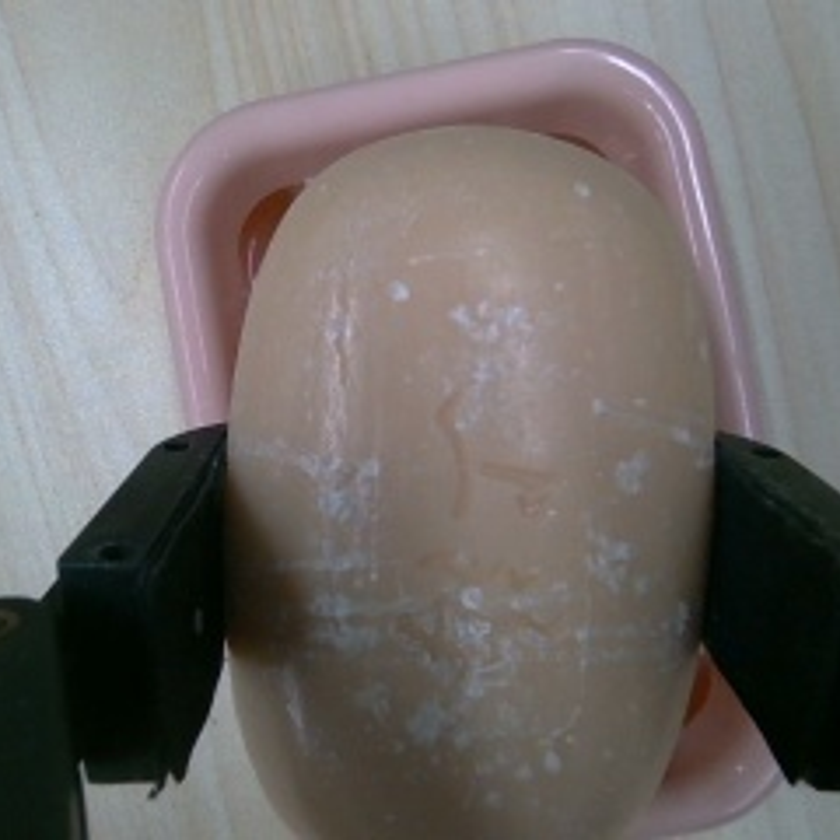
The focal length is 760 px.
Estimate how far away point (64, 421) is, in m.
0.152
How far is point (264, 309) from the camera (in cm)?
7.8
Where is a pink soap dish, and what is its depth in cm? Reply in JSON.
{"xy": [582, 92], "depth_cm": 11.6}
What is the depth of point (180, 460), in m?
0.082
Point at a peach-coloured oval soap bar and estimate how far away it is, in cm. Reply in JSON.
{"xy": [470, 481], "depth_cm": 6.9}
